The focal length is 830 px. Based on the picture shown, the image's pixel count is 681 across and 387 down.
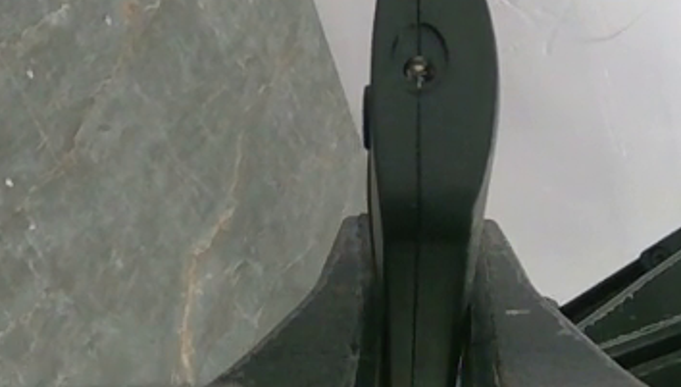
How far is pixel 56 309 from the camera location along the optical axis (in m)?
0.424

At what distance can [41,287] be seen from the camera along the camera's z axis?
0.417m

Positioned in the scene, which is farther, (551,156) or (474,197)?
(551,156)

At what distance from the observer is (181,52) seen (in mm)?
546

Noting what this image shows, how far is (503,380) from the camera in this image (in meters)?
0.078

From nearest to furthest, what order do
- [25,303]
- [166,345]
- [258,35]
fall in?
[25,303] < [166,345] < [258,35]

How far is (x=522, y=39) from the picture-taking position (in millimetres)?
731

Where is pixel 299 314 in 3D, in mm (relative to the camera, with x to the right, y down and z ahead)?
(-5, 14, 100)

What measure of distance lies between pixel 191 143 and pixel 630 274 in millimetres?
357

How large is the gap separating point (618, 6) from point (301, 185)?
12.33 inches

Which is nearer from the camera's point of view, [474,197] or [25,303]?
[474,197]

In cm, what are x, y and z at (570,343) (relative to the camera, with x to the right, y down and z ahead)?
(2.5, 1.6, 8.7)

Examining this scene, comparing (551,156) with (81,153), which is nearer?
(81,153)

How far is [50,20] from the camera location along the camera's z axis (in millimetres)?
443

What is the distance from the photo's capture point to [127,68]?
1.620 feet

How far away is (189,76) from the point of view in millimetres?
549

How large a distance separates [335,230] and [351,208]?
1.77 inches

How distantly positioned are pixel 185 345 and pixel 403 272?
432 mm

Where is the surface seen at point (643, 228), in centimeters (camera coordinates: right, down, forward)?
(29.2, 3.4, 77.6)

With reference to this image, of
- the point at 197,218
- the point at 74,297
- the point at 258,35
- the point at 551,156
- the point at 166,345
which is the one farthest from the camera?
the point at 551,156

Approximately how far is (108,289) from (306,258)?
0.737 ft

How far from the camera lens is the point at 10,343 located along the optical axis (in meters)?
0.397

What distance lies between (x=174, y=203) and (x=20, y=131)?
11.9 centimetres
